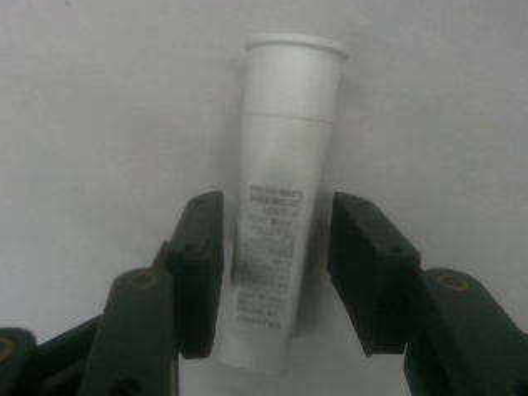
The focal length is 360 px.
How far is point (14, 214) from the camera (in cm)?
13.1
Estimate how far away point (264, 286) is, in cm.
9.7
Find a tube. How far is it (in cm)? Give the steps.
Location: (279, 221)
Edges: (270, 371), (297, 34)
Span in the image = √((297 - 270)² + (371 - 34)²) = 338 px
True span ≈ 8.8 cm
Distance = focal length × true span / span in the image = 360 × 8.8 / 338 = 9.4 cm
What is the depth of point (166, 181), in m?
0.120
